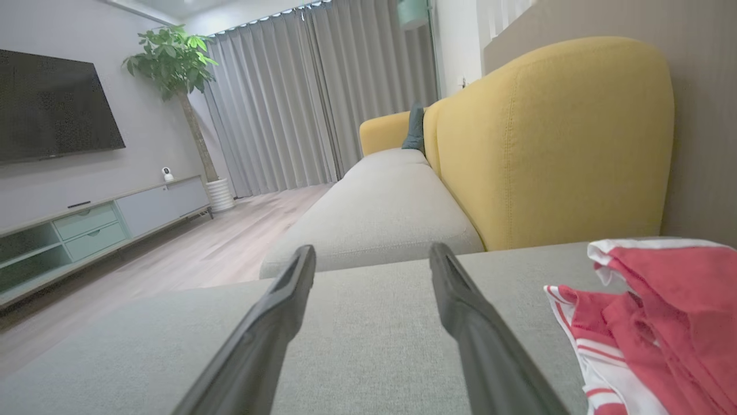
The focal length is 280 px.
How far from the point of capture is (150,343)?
14.90 inches

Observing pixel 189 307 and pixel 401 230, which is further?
pixel 401 230

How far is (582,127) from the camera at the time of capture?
467 millimetres

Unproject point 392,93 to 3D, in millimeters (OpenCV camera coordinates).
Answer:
(288, -1708, 3512)

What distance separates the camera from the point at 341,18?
129.67 inches

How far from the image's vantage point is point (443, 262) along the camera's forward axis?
97mm

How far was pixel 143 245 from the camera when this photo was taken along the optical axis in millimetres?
2569

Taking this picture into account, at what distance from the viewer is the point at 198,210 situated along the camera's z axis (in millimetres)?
2906

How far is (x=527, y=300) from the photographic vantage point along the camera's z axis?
1.019ft

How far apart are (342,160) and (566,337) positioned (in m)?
3.779

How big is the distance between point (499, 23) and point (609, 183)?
1471mm

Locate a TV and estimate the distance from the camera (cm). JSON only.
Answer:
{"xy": [54, 106], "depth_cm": 191.9}

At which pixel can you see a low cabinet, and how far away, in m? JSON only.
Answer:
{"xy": [87, 230], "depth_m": 1.855}

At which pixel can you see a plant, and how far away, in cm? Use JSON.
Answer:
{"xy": [173, 57], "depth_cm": 277.7}

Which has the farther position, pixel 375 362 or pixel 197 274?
pixel 197 274

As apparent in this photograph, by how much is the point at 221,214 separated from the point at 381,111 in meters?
2.304

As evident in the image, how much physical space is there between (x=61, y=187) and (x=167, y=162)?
41.53 inches

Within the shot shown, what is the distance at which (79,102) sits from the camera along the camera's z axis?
208.3 centimetres

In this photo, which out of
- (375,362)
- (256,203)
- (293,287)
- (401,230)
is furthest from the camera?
(256,203)

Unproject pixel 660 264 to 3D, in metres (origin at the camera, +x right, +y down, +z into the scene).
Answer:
(0.205, 0.024, 0.192)
